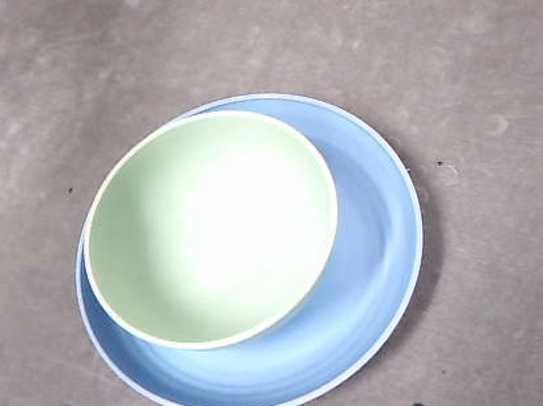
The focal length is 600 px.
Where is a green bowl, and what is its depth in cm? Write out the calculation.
Pixel: (210, 231)
Edge pixels: (210, 113), (210, 346)
Span in pixels = 346 - 113 = 233 px
Actual span ≈ 13.2 cm
Depth = focal length × actual span / span in pixels = 600 × 13.2 / 233 = 34.0 cm
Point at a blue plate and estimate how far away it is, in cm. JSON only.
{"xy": [290, 364], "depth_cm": 32.6}
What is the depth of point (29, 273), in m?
0.397
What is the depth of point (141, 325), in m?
0.314
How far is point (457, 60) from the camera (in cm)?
38.2
